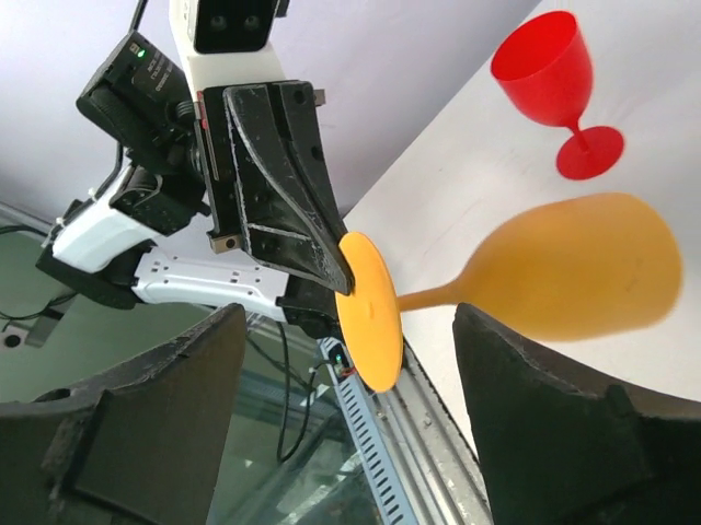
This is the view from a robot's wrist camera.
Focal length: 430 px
The z-distance from the camera to point (676, 226) is 39.9 cm.
Of point (264, 249) and point (190, 252), the one with the larger depth is point (190, 252).
Point (662, 102) appears at a camera distance of 46.5 cm.
Along the camera's viewing axis, point (551, 336) is 21.1 cm out.
From the viewpoint of this photo, point (151, 288) is 53.0 cm away.
